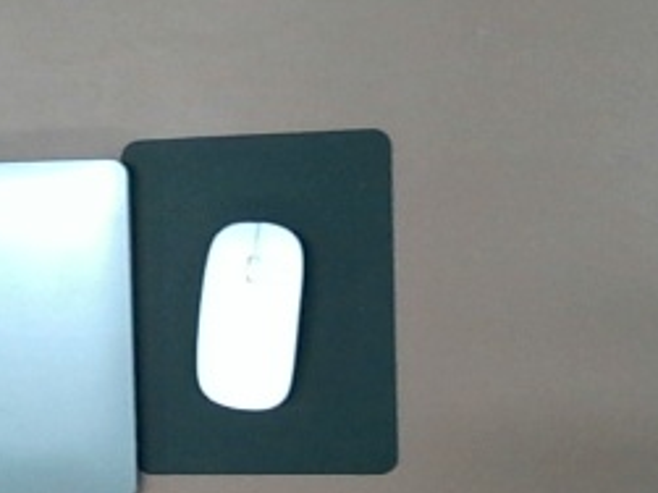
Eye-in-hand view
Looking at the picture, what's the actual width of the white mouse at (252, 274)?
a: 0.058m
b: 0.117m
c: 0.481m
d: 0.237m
a
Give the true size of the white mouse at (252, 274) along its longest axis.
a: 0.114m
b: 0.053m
a
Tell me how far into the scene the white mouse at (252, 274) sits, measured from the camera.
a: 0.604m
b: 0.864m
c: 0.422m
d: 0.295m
a
